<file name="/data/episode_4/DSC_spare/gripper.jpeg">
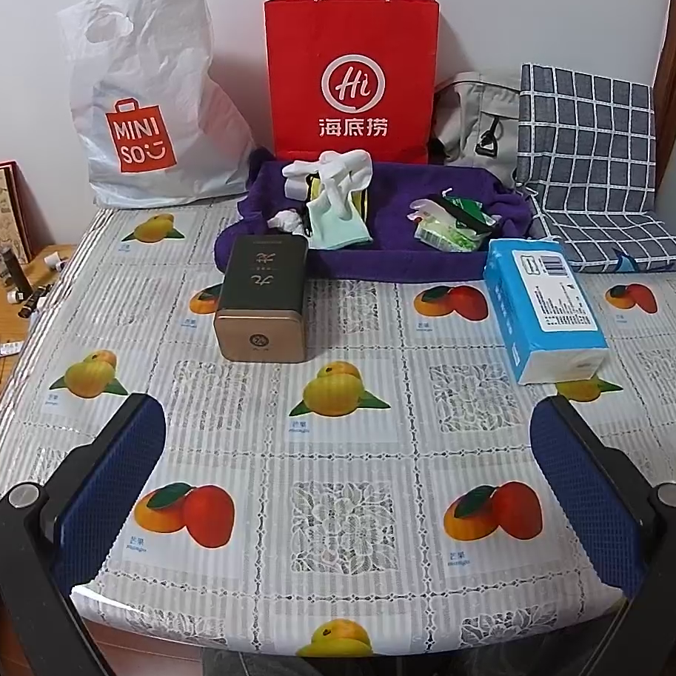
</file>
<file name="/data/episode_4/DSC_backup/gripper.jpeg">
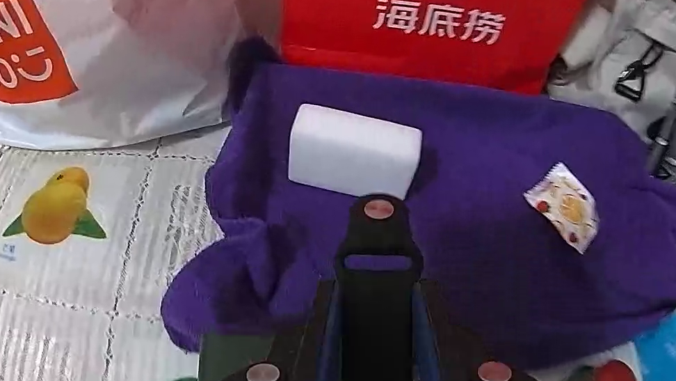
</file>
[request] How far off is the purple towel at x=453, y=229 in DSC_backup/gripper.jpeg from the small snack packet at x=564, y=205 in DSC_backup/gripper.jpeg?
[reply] 0.10 meters
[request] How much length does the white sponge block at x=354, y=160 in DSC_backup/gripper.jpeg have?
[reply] 0.08 meters
